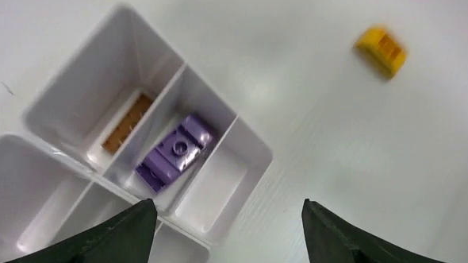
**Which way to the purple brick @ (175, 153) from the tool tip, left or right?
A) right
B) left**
B

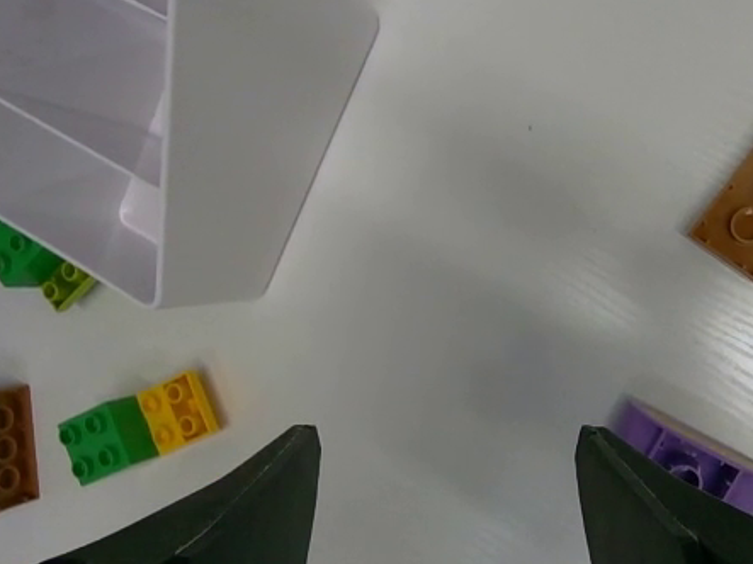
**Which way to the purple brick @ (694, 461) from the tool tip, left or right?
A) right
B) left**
A

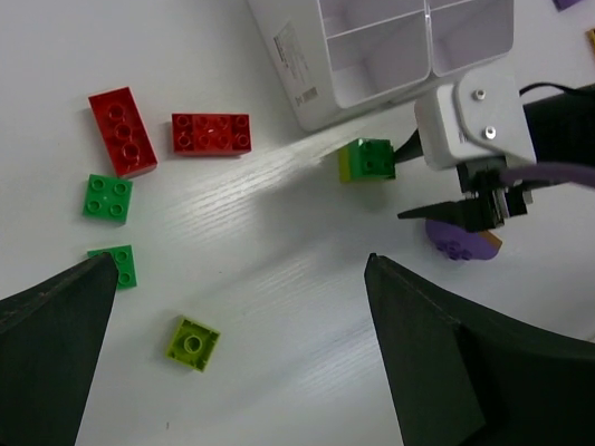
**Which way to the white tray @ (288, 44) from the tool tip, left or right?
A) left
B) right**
B

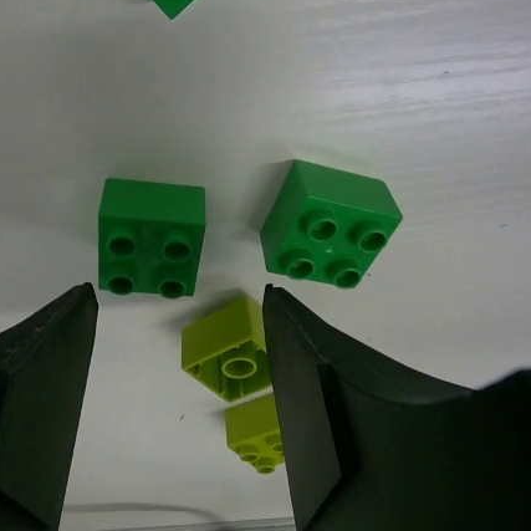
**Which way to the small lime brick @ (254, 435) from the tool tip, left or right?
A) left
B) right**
B

